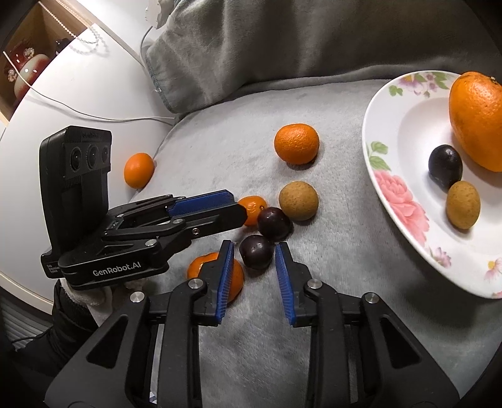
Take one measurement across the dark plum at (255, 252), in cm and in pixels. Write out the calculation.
True size ≈ 2.4 cm
Endpoints: (251, 269), (260, 235)
Apparent size = √((260 - 251)² + (269 - 235)²) = 35 px
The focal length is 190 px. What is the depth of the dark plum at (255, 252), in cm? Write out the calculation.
Distance = focal length · true size / apparent size = 190 · 2.4 / 35 = 13.0 cm
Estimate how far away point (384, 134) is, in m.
0.102
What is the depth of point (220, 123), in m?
0.289
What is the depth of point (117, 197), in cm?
36.3
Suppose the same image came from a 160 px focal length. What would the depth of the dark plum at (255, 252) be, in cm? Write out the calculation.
Distance = focal length · true size / apparent size = 160 · 2.4 / 35 = 11.0 cm
